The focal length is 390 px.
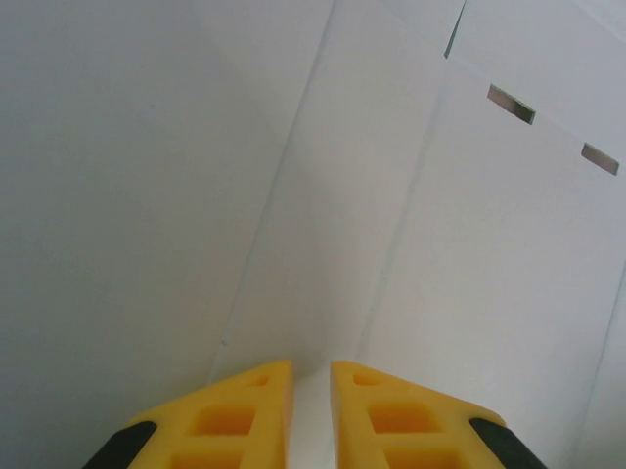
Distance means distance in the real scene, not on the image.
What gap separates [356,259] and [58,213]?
0.227 feet

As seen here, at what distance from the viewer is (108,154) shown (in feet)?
0.261

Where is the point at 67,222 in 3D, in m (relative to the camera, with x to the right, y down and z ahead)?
(-0.048, -0.003, 0.077)

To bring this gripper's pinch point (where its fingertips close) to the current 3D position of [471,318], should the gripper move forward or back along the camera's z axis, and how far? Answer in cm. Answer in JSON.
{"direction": "forward", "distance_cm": 3.0}

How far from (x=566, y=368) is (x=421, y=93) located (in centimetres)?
11.1

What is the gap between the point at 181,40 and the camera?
84 mm

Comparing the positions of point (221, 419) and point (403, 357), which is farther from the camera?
point (403, 357)

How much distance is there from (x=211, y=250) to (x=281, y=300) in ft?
0.069

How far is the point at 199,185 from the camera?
3.45 inches

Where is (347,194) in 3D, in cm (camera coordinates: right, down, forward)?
(1.1, -1.1, 10.1)

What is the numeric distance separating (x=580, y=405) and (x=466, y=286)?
6.8 centimetres

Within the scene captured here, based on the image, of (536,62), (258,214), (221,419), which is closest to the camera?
(221,419)

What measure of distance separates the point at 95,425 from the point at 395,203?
0.090 meters

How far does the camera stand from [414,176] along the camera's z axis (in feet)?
0.360

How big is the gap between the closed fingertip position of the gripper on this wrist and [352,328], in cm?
1.9

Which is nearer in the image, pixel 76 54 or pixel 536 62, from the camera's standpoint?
pixel 76 54

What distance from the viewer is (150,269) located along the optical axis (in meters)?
0.085

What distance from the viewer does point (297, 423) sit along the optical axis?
3.90 inches

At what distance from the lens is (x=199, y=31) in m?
0.085

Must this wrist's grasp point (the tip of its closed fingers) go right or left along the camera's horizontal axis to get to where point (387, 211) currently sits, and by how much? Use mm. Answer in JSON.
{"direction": "right", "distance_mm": 21}

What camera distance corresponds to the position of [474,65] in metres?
0.117

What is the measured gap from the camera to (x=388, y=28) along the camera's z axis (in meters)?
0.103

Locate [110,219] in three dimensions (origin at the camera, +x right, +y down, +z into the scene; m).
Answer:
(-0.042, -0.003, 0.081)

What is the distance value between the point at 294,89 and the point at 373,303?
0.060 metres

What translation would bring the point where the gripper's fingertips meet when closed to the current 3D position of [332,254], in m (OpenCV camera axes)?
(0.006, -0.030, 0.007)

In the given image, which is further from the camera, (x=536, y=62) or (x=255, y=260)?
(x=536, y=62)

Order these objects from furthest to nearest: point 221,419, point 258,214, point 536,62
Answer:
point 536,62 > point 258,214 > point 221,419
